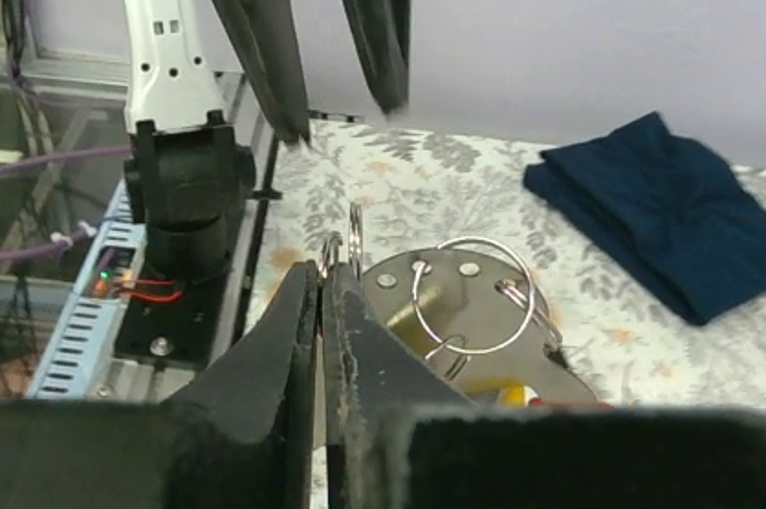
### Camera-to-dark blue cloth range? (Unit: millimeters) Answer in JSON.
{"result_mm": 666}

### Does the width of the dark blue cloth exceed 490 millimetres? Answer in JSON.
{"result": false}

